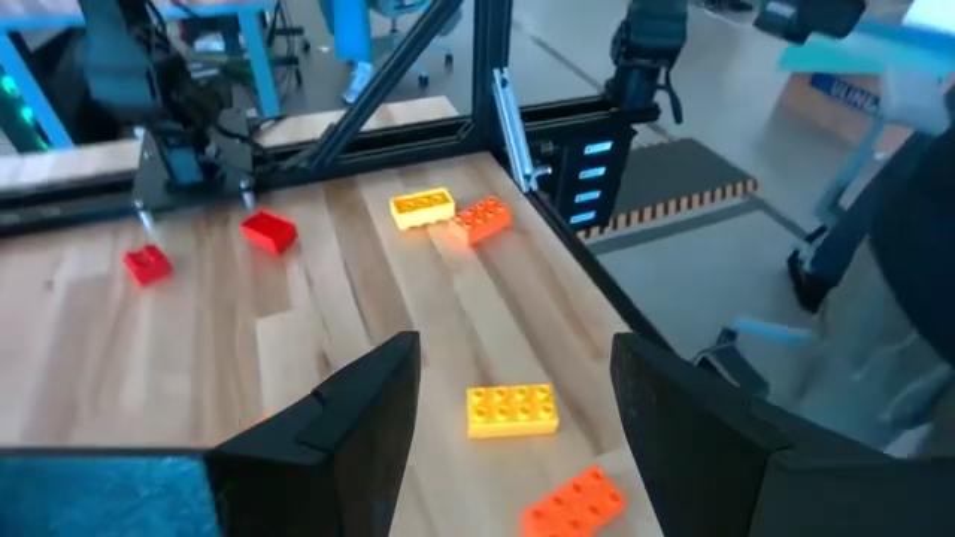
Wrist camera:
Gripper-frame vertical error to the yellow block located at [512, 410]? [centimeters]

Move the gripper 16.0 cm down.

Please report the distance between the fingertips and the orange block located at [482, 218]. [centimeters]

41.3 cm away.

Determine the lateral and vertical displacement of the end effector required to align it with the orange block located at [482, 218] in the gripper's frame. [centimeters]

The gripper should go 0.9 cm left and 6.6 cm down.

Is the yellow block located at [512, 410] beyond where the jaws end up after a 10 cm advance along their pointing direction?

yes

